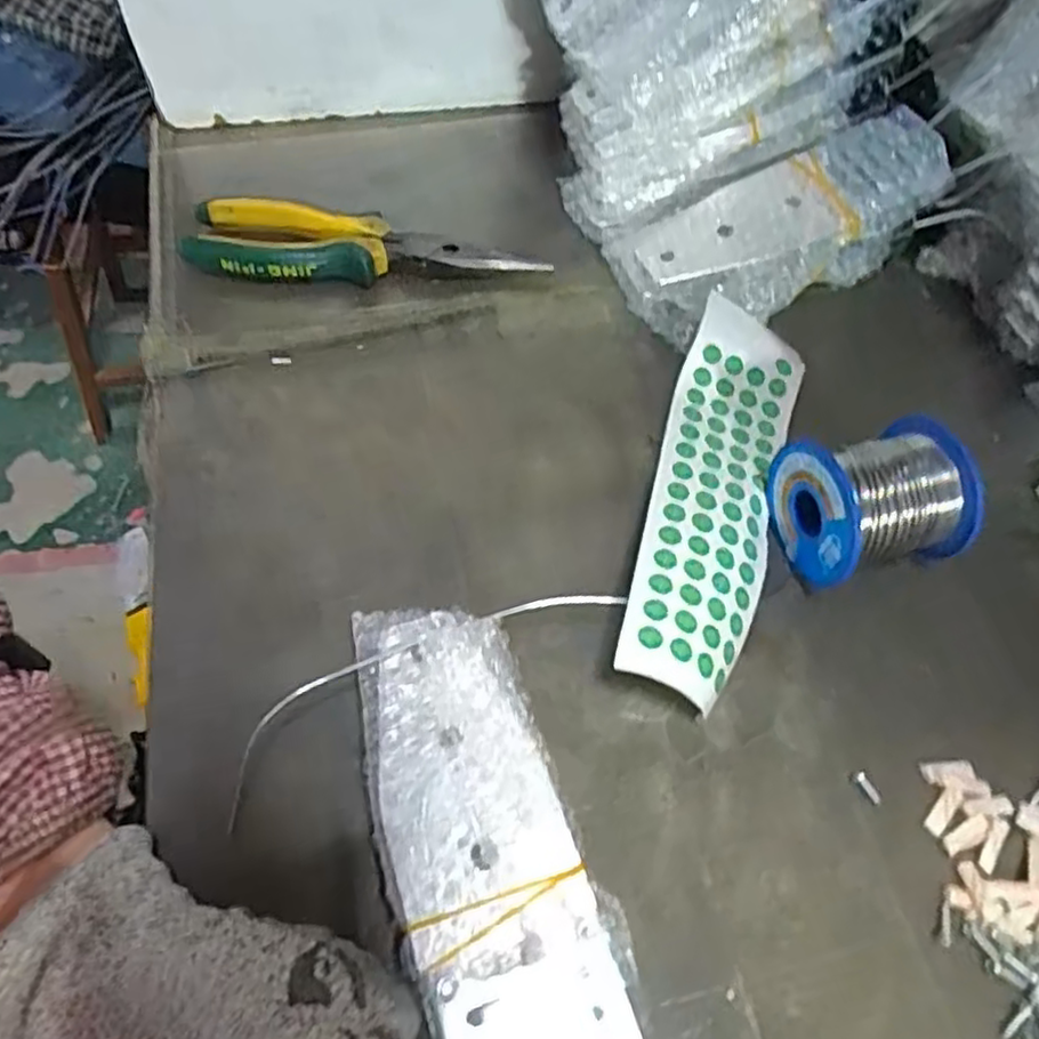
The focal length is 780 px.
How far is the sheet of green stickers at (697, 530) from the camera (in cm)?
35.7
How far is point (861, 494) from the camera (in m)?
0.318
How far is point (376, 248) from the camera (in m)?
0.427
